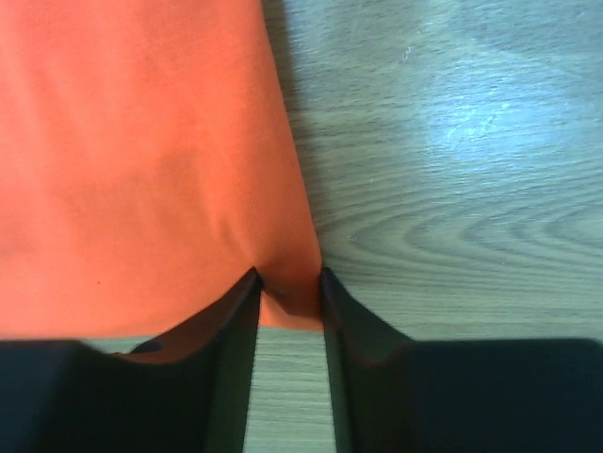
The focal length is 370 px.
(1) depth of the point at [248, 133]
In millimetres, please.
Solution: 116 mm
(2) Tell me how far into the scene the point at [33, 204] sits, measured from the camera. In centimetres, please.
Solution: 13.9 cm
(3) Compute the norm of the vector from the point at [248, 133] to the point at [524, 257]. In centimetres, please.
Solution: 10.4 cm
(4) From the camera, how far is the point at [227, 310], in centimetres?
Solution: 10.1 cm
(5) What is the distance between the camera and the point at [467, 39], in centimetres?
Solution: 9.7 cm
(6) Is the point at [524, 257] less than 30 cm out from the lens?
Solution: yes
